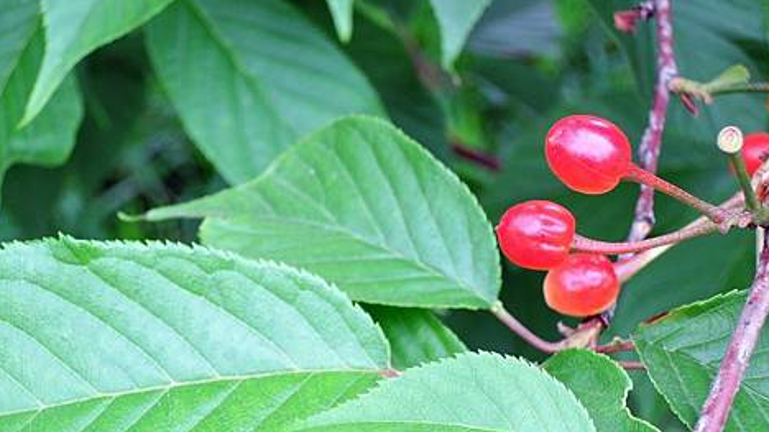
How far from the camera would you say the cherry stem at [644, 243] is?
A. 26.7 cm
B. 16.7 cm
A
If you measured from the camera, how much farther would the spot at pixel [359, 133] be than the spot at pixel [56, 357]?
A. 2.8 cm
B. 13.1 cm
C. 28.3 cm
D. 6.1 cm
D
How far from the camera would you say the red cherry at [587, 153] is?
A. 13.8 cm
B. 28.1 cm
B
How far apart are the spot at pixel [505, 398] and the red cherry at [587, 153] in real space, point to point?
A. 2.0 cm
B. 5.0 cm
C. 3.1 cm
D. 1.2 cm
B
